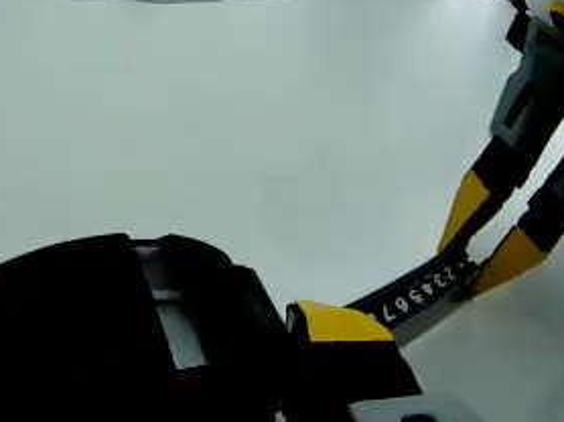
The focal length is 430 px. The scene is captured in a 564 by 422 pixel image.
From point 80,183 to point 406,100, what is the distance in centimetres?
31.2

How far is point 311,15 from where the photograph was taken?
0.528m

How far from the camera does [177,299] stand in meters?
0.084

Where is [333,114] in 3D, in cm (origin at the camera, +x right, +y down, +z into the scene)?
(4.3, -7.3, 33.5)

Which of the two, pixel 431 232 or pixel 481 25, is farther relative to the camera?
pixel 481 25

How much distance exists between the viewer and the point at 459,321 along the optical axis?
0.217 m

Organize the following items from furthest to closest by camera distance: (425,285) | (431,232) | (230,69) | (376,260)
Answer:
(230,69), (431,232), (376,260), (425,285)

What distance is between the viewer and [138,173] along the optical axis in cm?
22.5

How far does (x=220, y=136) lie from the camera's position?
0.890 ft

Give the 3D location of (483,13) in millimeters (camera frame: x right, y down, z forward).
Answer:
(616, -483, 1033)

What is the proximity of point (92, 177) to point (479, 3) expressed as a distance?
136.8 cm

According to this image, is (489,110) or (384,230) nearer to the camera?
(384,230)

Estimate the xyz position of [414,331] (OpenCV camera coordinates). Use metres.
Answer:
(0.070, 0.061, 0.203)

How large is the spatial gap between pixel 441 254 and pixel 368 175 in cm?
8.2

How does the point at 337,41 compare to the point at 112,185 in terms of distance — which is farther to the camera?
the point at 337,41

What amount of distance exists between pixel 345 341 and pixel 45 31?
36.9 cm

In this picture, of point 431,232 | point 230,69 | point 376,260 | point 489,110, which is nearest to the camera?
point 376,260

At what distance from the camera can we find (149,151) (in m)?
0.240

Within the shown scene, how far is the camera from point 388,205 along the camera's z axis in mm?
269

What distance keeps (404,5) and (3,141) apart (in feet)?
2.519

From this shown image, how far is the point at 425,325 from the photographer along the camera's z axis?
208mm

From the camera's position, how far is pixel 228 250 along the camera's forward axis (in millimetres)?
206

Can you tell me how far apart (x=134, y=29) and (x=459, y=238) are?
0.332m
